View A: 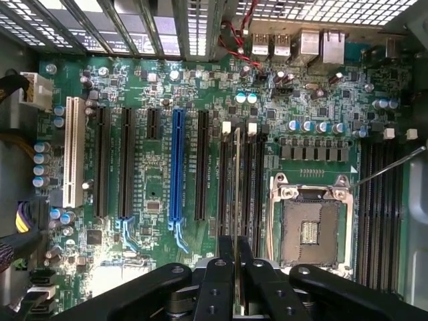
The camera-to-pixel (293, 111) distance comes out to 9 in.
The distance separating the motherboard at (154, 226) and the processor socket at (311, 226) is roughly 5 in.
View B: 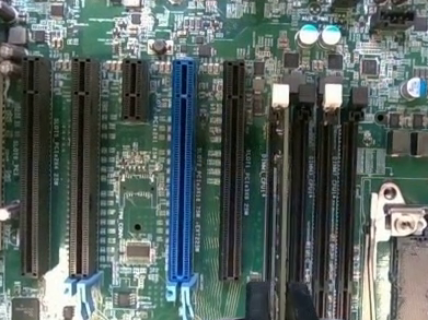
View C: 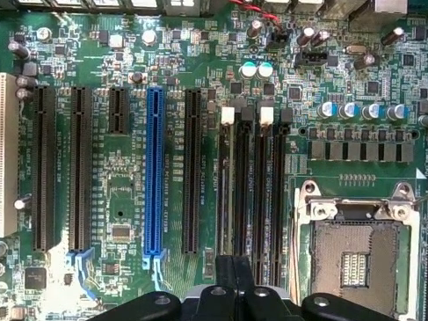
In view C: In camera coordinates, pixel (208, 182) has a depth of 8 in.
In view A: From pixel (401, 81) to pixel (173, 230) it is 9 in.
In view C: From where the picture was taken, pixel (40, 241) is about 7 in away.
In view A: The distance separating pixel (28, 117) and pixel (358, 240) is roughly 12 in.
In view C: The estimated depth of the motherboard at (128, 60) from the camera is 8 in.
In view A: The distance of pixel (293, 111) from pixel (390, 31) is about 4 in.
